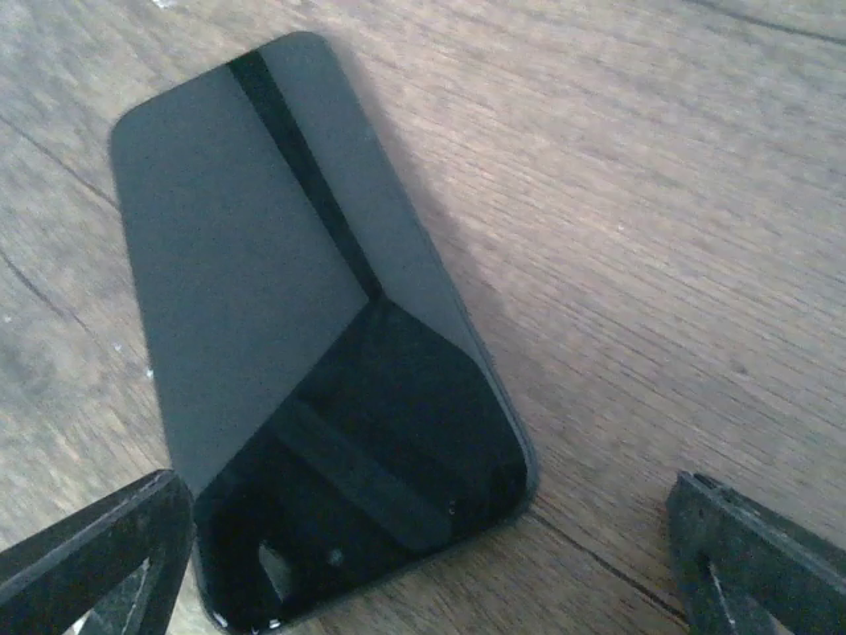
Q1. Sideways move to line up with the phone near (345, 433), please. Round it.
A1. Left 2 centimetres.

